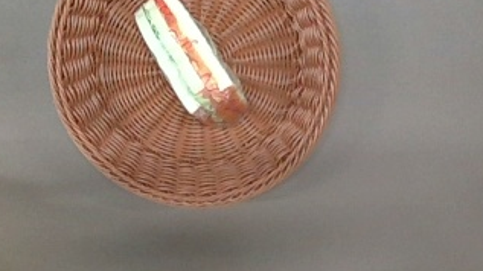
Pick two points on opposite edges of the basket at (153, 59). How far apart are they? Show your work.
Actual size ≈ 28.7 cm
Edges: (49, 59), (337, 59)
Apparent size = 337 − 49 = 288 px
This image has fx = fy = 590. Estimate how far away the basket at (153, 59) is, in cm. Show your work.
Depth = focal length × actual size / apparent size = 590 × 28.7 / 288 = 58.8 cm
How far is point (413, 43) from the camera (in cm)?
64.3
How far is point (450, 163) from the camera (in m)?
0.684
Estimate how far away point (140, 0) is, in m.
0.614
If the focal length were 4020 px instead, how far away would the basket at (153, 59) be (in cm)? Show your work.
Depth = focal length × actual size / apparent size = 4020 × 28.7 / 288 = 400.6 cm
